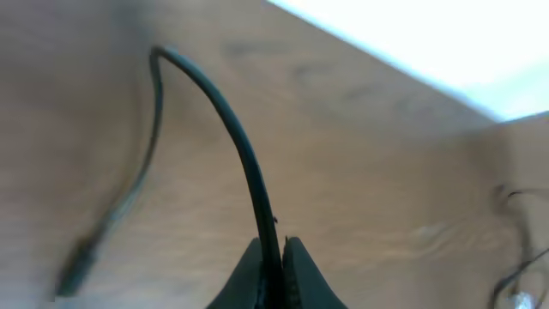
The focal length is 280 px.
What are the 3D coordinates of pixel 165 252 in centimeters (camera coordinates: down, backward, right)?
(8.5, -24.0, -9.6)

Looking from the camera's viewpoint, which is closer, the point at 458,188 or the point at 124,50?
the point at 124,50

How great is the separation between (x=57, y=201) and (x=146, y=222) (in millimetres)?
65

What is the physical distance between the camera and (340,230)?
368mm

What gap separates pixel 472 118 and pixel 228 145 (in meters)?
0.72

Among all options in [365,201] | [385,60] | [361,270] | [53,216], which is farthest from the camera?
[385,60]

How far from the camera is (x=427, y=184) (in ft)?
1.73

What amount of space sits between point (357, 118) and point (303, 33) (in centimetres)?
15.2

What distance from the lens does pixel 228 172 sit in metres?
0.29

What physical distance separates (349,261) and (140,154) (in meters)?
0.29

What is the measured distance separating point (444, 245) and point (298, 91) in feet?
1.35

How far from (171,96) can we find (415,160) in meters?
0.44

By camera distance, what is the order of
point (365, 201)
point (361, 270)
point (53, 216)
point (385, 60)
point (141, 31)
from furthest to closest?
point (385, 60)
point (365, 201)
point (361, 270)
point (141, 31)
point (53, 216)

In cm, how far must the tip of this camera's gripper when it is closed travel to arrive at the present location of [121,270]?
18.3

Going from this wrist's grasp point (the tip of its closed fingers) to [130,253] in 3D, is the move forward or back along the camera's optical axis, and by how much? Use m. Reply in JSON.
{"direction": "forward", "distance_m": 0.130}

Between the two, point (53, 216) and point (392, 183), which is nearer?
point (53, 216)

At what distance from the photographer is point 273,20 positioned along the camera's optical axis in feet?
1.21

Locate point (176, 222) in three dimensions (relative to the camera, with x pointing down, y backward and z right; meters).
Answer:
(0.061, -0.250, -0.090)

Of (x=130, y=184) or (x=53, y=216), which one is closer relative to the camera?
(x=53, y=216)

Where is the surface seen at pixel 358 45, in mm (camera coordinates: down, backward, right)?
(-185, -468, 139)

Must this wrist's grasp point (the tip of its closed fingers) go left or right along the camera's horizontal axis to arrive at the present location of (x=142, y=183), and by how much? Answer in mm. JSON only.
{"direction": "left", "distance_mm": 115}

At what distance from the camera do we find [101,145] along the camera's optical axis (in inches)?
8.94

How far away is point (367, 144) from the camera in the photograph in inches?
17.30

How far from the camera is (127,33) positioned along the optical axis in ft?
0.84

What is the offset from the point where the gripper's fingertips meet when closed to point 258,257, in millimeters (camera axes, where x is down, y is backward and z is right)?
(-5, 18, -4)

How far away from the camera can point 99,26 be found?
24.3 centimetres

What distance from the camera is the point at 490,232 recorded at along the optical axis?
0.66m
